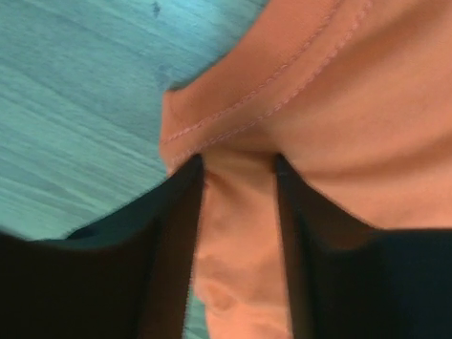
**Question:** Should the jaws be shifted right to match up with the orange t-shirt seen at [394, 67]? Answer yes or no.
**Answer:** yes

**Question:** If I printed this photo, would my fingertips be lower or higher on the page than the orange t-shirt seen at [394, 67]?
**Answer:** lower

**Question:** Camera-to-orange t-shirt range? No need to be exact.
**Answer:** about 12 centimeters

